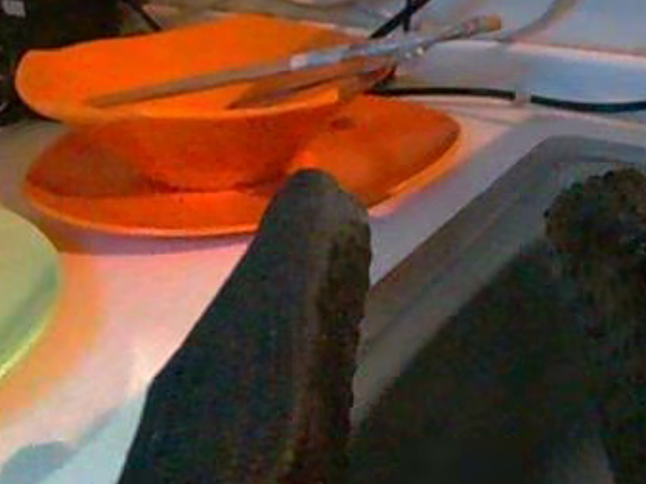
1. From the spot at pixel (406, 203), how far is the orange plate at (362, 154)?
Around 46 millimetres.
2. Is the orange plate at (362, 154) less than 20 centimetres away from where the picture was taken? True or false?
False
